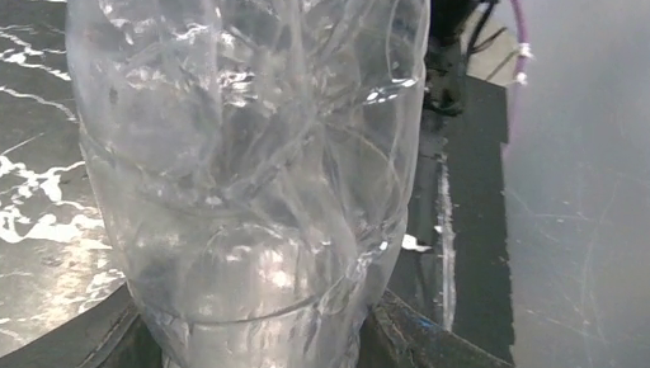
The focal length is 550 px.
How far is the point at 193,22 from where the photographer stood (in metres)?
0.074

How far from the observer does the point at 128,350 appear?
9.0 cm

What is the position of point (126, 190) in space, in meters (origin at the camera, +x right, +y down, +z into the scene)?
(-0.030, 0.001, 0.079)

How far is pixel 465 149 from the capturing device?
48.1 cm

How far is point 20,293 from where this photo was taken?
0.311 metres

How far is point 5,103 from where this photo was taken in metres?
0.363

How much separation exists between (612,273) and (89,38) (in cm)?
48.5

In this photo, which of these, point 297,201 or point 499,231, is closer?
point 297,201

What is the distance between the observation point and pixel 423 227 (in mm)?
431

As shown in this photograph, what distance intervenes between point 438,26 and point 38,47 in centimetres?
33.2

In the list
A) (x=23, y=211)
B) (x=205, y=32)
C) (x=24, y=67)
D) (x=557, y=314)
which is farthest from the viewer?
(x=557, y=314)

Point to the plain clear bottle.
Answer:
(248, 141)

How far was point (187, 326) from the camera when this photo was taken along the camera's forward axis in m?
0.089

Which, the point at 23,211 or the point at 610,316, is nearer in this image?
the point at 23,211

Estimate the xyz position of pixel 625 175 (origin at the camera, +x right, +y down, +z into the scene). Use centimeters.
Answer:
(27.3, -0.7, 53.0)

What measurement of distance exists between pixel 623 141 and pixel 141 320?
1.819ft

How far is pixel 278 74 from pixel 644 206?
1.733 feet

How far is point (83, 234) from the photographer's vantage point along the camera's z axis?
0.340 meters
